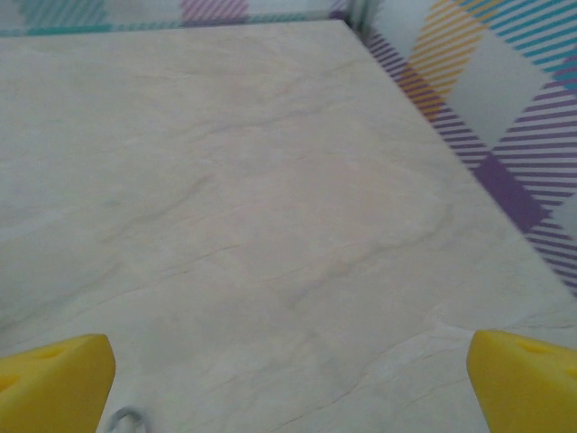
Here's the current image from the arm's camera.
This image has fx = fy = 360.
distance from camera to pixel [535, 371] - 7.0 cm
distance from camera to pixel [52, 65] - 35.4 cm
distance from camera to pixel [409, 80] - 47.4 cm
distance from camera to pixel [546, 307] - 25.6 cm
